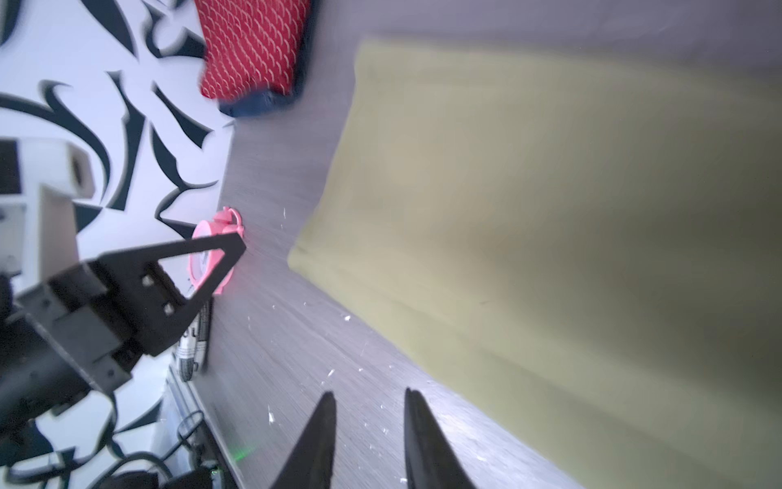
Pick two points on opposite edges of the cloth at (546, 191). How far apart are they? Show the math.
Physical span ≈ 23.2 cm
Edge pixels: (528, 444), (556, 54)
Span in pixels = √((556 − 528)² + (444 − 54)²) = 391 px
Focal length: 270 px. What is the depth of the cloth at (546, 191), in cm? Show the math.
Distance = focal length × physical span ÷ span in pixels = 270 × 23.2 ÷ 391 = 16.0 cm
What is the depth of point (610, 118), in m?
0.158
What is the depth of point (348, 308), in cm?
27.6
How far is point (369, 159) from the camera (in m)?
0.281
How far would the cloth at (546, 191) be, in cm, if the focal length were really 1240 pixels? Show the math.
Distance = focal length × physical span ÷ span in pixels = 1240 × 23.2 ÷ 391 = 73.6 cm
